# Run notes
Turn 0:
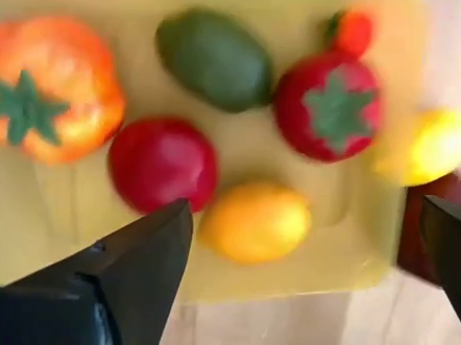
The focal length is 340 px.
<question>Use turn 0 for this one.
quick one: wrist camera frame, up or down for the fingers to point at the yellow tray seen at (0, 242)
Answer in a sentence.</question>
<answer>Shift down, then it points at the yellow tray seen at (0, 242).</answer>
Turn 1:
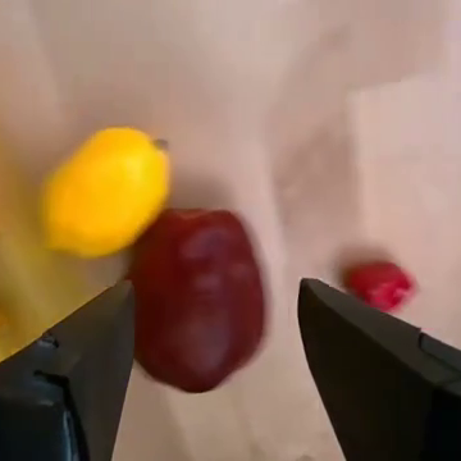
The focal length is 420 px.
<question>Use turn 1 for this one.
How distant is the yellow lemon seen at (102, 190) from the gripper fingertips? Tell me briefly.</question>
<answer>I'd put it at 93mm.</answer>
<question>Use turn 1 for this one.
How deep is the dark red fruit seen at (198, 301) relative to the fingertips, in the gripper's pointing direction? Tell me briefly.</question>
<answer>About 67mm.</answer>
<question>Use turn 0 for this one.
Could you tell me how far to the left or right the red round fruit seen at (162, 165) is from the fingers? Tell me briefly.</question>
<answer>Maybe 72mm to the left.</answer>
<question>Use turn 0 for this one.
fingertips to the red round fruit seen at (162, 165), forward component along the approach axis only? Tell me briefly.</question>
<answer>83mm more.</answer>
